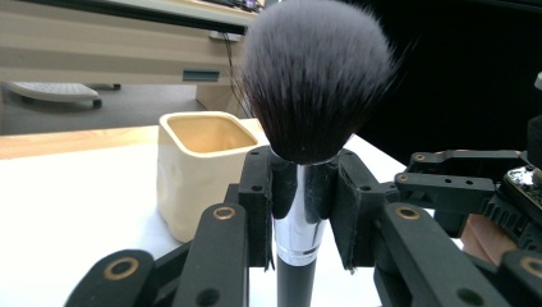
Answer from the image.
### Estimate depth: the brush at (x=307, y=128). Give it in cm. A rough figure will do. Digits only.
7

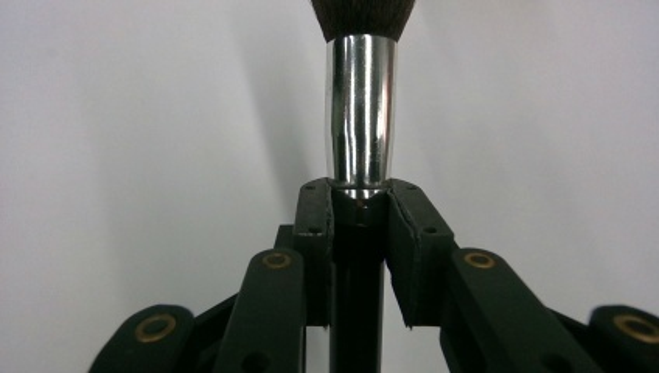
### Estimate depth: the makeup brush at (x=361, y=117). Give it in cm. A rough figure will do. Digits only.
9

